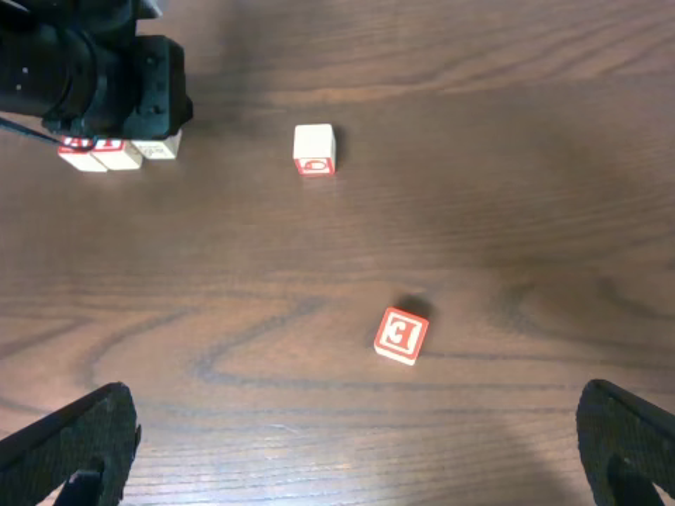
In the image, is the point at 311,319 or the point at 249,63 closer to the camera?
the point at 311,319

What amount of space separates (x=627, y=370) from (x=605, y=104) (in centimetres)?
22.2

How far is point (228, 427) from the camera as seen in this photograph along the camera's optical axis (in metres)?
0.34

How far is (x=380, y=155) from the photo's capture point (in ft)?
1.29

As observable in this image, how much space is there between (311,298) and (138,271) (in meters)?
0.15

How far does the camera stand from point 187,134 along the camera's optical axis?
423 mm

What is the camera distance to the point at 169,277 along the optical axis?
379 mm

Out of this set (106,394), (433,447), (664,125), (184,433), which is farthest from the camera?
(664,125)

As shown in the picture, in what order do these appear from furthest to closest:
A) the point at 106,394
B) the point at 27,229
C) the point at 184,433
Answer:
the point at 27,229, the point at 184,433, the point at 106,394

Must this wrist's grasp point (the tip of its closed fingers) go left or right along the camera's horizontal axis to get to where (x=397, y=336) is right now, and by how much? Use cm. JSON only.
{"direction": "right", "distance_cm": 3.9}

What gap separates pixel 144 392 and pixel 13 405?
10.7 cm

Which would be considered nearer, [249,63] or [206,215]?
[206,215]

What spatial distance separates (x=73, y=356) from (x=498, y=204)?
0.36 m

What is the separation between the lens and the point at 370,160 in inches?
15.42

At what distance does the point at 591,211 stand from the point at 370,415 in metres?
0.23

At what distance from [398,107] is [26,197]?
1.146ft

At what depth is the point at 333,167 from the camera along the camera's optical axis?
389 millimetres

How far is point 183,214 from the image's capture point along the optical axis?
397 mm

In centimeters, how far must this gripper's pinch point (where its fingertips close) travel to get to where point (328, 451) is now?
25.0

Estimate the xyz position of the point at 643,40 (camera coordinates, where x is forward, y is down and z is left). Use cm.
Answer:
(39.7, -19.1, -27.5)

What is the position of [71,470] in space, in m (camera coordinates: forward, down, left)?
(0.079, 0.037, 0.046)

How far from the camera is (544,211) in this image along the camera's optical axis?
358mm

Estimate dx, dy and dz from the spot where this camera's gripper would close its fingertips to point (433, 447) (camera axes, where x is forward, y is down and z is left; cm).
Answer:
(21.8, 10.0, -6.4)

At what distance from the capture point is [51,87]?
0.25 metres

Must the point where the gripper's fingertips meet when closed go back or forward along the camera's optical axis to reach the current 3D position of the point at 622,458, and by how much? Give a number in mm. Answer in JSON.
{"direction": "back", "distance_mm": 18}

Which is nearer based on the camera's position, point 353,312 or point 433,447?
point 433,447

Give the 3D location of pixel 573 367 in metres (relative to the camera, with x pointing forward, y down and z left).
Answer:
(0.318, 0.081, -0.167)
